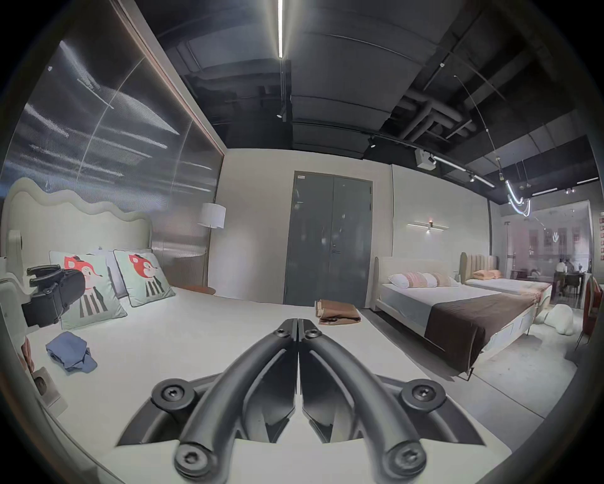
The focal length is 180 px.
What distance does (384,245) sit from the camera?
3.077 meters

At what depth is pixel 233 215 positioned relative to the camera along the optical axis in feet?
9.727

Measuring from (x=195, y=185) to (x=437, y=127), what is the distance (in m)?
5.022

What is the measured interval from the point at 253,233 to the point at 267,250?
0.382 metres

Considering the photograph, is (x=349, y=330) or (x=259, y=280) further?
(x=259, y=280)

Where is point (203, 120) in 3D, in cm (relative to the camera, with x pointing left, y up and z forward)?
(144.6, 178.9, 195.9)

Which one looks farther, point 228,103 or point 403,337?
point 228,103

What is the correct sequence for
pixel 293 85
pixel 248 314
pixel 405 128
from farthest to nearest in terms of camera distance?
pixel 405 128, pixel 293 85, pixel 248 314

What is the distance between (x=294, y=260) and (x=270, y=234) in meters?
0.591

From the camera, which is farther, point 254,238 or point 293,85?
point 254,238

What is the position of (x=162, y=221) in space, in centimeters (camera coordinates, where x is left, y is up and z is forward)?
(158.6, 23.7, 161.9)

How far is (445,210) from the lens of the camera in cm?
314.1

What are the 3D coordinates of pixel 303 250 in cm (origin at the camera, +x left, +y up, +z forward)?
(-1.6, -12.0, 300.9)

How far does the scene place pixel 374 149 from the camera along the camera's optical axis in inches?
125.71

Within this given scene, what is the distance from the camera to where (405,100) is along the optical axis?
209.4 cm

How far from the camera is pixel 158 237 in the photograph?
1566mm

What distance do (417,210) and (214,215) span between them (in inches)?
143.48

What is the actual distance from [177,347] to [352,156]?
3594 mm

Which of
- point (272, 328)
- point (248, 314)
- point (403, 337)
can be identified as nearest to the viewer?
point (272, 328)

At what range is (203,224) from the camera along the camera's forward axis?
217.2 cm

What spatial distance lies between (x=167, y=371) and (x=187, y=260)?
7.254ft

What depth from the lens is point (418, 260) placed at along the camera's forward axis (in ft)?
9.503

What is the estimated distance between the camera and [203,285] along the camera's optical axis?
8.902ft
